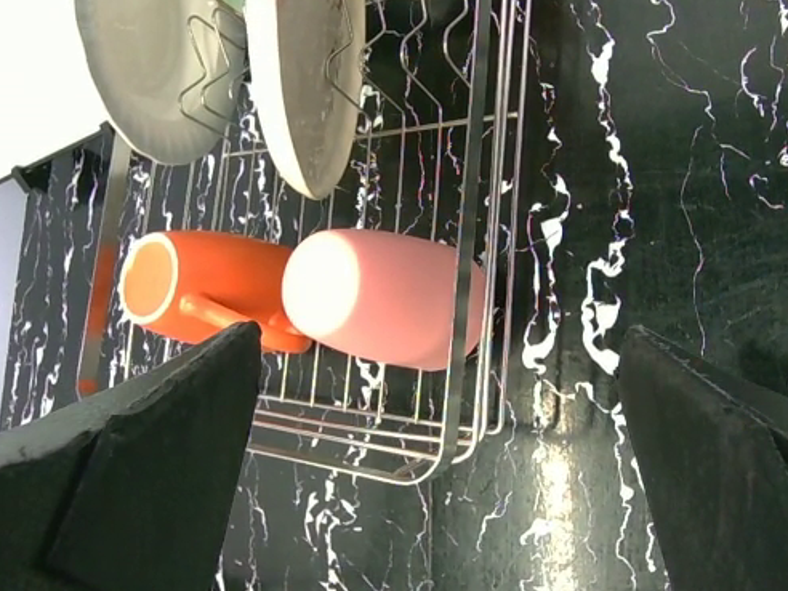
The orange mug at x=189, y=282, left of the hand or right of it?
Left, I think.
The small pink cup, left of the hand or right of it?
Left, I think.
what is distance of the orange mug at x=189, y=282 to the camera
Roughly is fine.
380mm.
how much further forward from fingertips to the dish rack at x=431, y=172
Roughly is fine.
254mm or so.
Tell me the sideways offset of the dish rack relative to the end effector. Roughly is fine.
Maybe 4mm left.
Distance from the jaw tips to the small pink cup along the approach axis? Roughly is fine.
The small pink cup is 99mm ahead.
